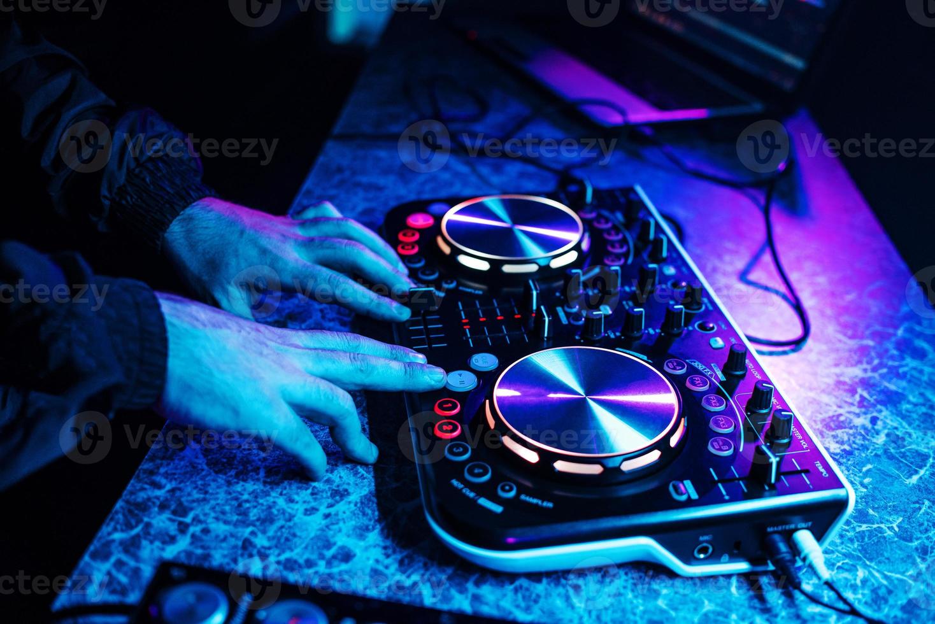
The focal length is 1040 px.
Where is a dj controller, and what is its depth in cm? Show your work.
Position in the image: (595, 392)
Opposite edges: (386, 217), (827, 538)
Size in pixels = √((827 - 386)² + (538 - 217)²) = 545 px
Real size ≈ 34.0 cm
Depth = focal length × real size / size in pixels = 1040 × 34.0 / 545 = 64.9 cm
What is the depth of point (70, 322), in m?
0.62
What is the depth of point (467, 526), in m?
0.59
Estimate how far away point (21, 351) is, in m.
0.62
